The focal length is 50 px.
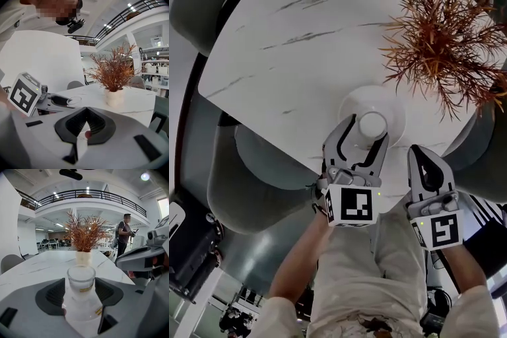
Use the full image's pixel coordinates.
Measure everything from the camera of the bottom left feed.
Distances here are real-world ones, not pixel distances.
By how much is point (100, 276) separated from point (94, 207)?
2.666 metres

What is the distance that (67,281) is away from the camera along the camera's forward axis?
16.4cm

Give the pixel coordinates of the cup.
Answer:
[81, 276]

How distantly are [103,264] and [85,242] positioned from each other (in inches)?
7.04

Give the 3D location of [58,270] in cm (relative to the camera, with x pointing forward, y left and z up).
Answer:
(22.2, 13.0, -8.4)

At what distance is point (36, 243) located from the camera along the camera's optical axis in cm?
312.1

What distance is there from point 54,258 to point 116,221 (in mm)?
5164

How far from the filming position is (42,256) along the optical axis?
1.196 feet

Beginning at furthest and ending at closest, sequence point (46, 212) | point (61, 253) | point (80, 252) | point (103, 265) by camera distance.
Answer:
point (46, 212), point (61, 253), point (103, 265), point (80, 252)

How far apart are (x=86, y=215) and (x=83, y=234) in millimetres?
3711

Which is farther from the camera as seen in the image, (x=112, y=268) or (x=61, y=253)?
(x=61, y=253)

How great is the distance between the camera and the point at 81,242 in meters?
0.214

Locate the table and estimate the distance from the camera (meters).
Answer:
(40, 264), 0.249 meters

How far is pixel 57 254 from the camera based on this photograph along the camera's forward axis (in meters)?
0.433

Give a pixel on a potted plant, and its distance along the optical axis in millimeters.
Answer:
(84,233), 198 millimeters

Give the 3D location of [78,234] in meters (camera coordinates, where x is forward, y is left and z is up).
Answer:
(0.201, 0.024, 0.079)

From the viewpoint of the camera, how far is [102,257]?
397 millimetres

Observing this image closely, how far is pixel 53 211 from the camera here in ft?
5.644

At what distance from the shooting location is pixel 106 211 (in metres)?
2.256

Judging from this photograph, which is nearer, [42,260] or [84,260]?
[84,260]
